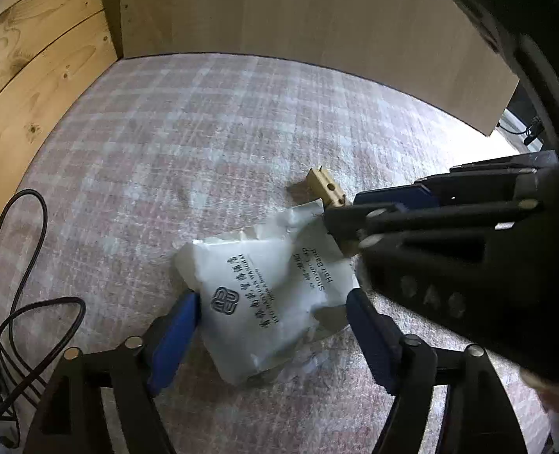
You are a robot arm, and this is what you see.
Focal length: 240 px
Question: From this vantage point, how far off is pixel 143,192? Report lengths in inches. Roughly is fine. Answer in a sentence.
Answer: In this image, the depth of pixel 143,192 is roughly 7 inches.

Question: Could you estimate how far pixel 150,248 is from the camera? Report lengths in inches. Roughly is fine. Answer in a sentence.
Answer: Looking through the camera, pixel 150,248 is about 6 inches away.

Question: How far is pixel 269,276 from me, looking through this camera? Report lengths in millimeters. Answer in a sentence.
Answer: From where the picture was taken, pixel 269,276 is about 128 millimeters away.

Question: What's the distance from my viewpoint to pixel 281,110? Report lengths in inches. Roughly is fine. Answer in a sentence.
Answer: The z-distance from the camera to pixel 281,110 is 9 inches.

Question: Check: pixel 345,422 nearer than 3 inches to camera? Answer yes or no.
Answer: no

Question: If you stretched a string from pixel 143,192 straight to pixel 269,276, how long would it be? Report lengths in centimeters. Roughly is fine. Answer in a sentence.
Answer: Pixel 143,192 and pixel 269,276 are 12 centimeters apart.

